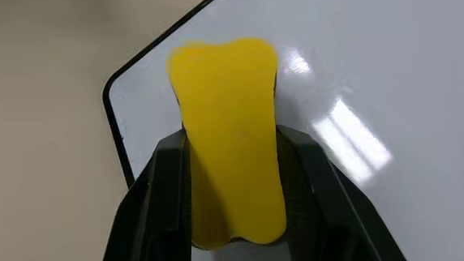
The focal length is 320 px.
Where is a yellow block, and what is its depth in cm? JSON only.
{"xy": [223, 83], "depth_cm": 9.7}
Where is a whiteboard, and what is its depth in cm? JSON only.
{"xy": [396, 108], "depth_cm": 10.5}
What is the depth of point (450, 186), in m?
0.091
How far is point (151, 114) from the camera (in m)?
0.149
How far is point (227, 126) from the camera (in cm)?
9.3
